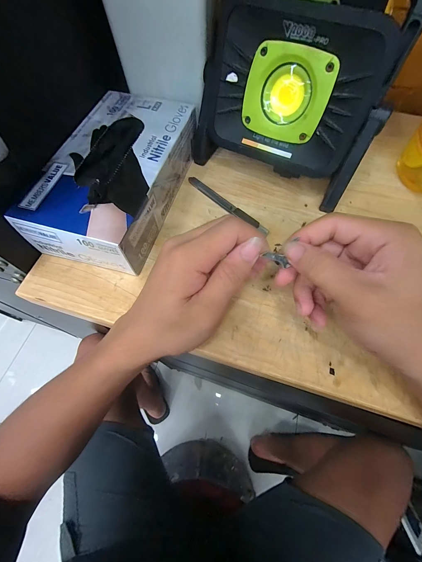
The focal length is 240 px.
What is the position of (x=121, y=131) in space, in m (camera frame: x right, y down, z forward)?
(-0.105, -0.174, 0.278)

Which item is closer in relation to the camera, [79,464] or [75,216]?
[75,216]

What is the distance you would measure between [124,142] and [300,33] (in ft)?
0.652

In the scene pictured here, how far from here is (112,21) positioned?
0.252m

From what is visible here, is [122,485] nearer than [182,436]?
Yes

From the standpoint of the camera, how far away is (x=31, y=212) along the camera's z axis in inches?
8.93

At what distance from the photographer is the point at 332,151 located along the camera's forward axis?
255 millimetres

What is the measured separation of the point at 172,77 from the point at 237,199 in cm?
16.7

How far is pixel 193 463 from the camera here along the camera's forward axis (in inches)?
31.72

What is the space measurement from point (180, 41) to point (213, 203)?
0.174 m

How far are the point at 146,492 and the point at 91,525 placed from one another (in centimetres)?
9.5

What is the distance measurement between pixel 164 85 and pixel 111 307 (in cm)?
28.5

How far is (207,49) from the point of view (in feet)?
0.878

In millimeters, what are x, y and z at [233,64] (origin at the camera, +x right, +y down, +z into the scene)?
(23, -225, 249)

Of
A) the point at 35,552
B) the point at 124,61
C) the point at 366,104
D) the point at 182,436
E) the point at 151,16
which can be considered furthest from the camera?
the point at 182,436

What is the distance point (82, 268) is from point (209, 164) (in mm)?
222

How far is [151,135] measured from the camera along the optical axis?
270 millimetres

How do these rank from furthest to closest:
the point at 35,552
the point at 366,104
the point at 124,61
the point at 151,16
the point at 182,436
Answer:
the point at 182,436
the point at 35,552
the point at 124,61
the point at 151,16
the point at 366,104

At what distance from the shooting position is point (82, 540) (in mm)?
384

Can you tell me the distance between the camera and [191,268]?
0.535 ft

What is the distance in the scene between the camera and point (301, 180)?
327 millimetres

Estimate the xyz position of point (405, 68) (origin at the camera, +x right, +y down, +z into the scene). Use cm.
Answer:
(35.1, -38.6, 43.7)
